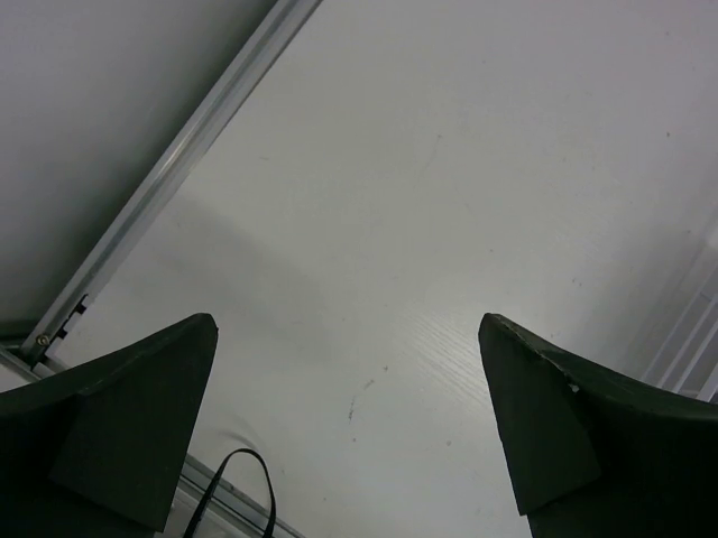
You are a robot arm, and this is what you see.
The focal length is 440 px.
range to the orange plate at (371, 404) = orange plate not found
